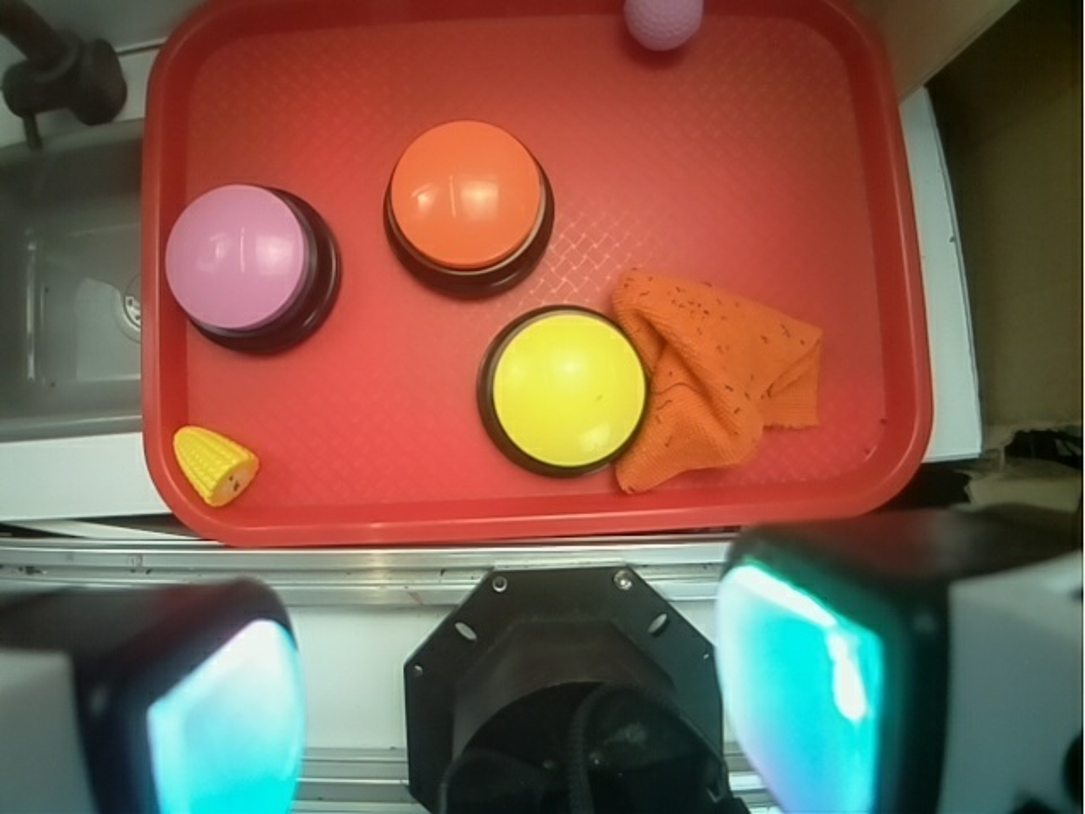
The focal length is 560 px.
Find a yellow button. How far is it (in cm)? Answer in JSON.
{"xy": [563, 387], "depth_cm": 26.5}
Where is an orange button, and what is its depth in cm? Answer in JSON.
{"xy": [467, 194], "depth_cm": 26.7}
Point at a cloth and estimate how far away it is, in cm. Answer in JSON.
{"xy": [721, 382], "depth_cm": 27.3}
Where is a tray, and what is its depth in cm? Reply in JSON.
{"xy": [511, 511], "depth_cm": 28.4}
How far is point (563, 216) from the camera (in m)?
0.301
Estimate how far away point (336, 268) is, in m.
0.292
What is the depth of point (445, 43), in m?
0.305
